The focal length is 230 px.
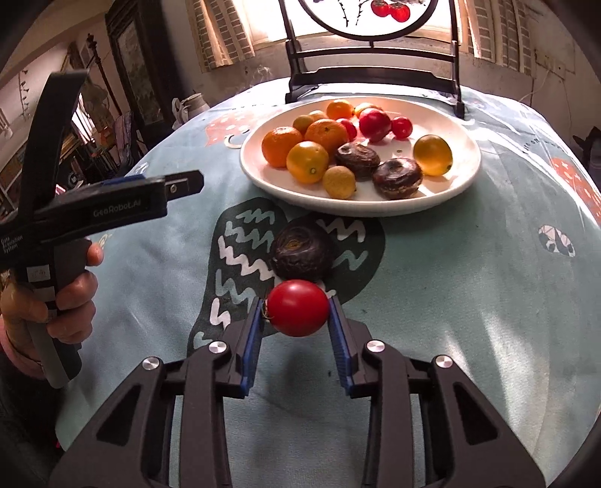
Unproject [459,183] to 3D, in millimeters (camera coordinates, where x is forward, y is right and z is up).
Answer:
(140, 122, 46)

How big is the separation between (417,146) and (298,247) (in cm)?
14.3

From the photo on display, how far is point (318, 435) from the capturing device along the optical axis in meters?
0.091

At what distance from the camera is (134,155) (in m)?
1.472

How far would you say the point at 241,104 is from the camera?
18.52 inches

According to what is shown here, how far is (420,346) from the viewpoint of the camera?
108mm

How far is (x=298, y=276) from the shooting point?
142mm

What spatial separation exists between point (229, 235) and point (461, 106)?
432 mm

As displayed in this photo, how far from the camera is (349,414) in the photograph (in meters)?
0.096

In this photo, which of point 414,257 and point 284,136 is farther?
point 284,136

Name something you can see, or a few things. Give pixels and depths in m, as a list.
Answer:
- dark wrinkled passion fruit [302, 252]: 0.144 m
- red tomato [298, 308]: 0.106 m
- white oval plate [464, 176]: 0.145 m

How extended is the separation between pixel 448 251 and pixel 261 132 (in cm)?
24.4

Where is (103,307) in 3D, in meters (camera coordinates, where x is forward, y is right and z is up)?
(0.175, -0.207, -0.067)

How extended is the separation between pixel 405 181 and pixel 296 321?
0.421ft

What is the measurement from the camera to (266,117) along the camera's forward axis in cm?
36.6

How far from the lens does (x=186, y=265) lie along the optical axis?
18.7cm

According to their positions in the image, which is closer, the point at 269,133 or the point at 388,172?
the point at 388,172

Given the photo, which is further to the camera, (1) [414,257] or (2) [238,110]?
(2) [238,110]
